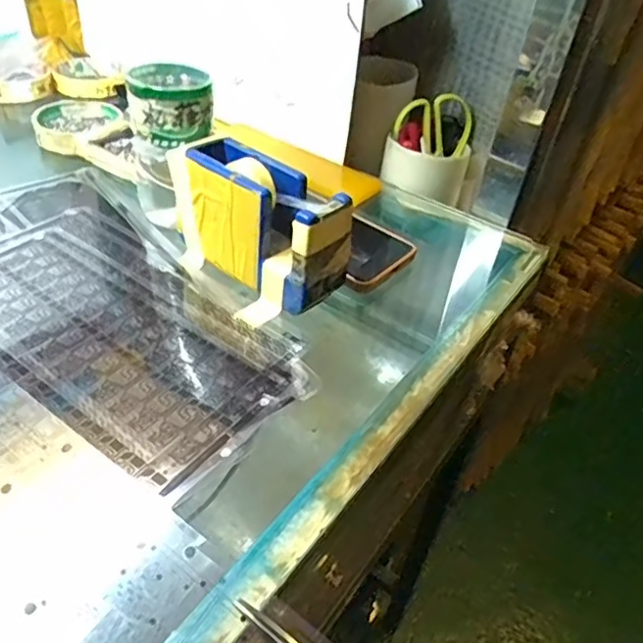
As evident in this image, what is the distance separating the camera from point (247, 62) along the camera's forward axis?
61.0cm

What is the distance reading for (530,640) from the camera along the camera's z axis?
3.392 ft

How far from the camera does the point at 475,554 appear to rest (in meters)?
1.161

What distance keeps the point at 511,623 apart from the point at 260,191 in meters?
1.002

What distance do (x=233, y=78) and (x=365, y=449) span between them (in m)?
0.465

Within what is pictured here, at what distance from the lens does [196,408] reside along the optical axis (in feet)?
1.081

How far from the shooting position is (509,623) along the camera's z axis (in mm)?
1050

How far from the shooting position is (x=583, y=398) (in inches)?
47.84

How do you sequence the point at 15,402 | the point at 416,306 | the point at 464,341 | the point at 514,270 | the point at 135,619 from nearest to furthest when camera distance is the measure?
the point at 135,619 → the point at 15,402 → the point at 464,341 → the point at 514,270 → the point at 416,306

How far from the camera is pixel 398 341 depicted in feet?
2.124

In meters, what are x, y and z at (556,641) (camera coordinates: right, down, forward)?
(0.423, 0.577, 1.045)

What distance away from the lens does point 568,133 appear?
549 millimetres

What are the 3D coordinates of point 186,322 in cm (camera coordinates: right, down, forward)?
(-9.0, 0.1, 38.5)

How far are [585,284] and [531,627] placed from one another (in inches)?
25.39

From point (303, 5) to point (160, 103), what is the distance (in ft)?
0.704

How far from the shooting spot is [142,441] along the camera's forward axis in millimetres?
310

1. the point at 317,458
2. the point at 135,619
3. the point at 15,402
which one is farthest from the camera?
the point at 317,458

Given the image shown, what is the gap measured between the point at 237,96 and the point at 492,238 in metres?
0.327

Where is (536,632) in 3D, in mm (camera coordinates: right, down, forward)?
(388, 561, 1046)

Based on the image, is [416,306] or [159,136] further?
[416,306]

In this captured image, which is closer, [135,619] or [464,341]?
[135,619]

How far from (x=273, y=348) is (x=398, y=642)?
833 millimetres

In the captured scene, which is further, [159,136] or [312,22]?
[312,22]
